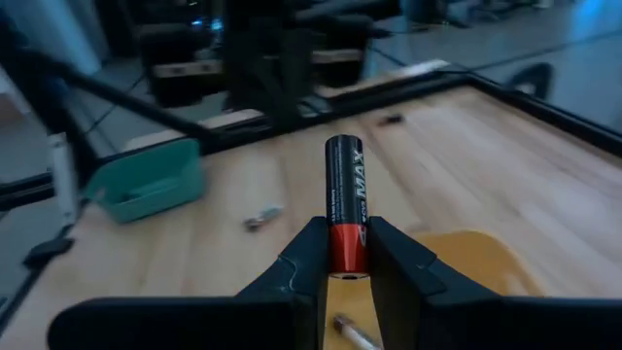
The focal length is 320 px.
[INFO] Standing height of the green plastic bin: 5 cm
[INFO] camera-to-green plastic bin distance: 52 cm
